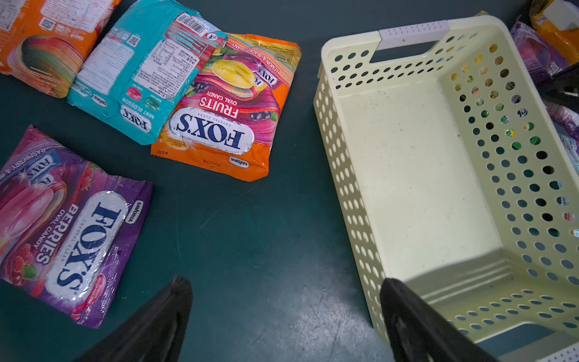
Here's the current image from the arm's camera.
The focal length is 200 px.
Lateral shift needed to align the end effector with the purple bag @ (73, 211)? Left: 20.2 cm
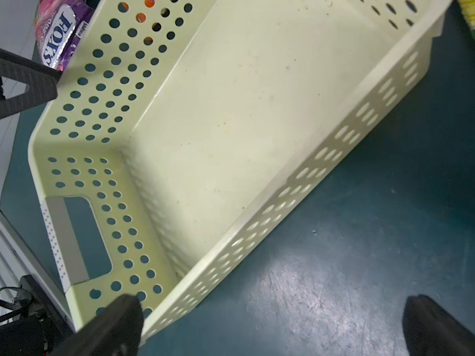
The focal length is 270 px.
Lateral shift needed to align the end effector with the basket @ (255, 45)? Left: 1.4 cm
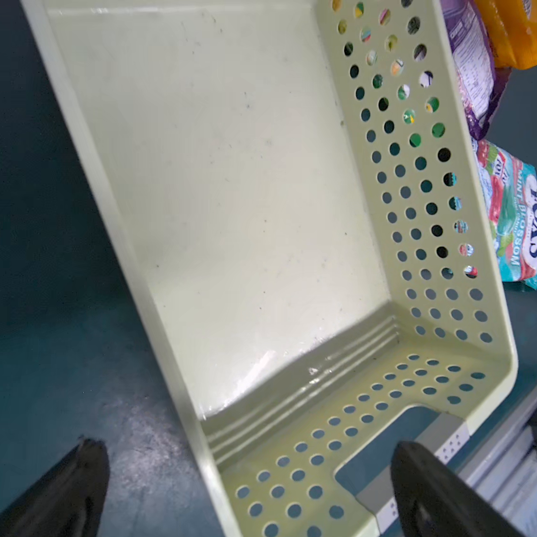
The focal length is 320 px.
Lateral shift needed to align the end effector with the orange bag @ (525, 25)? Right: 24.9 cm
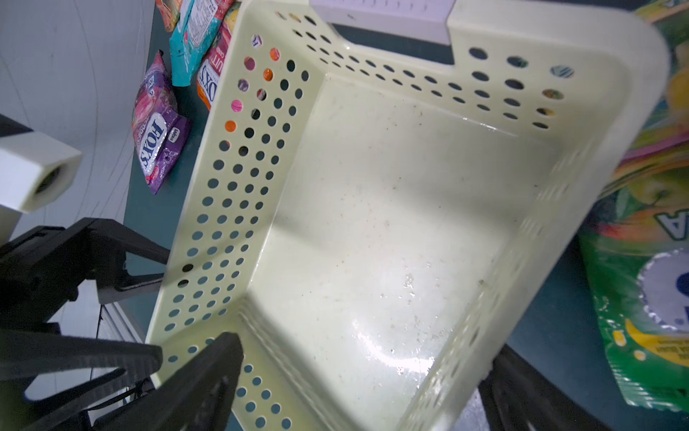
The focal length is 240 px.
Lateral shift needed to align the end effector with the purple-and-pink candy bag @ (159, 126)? Left: 28.2 cm
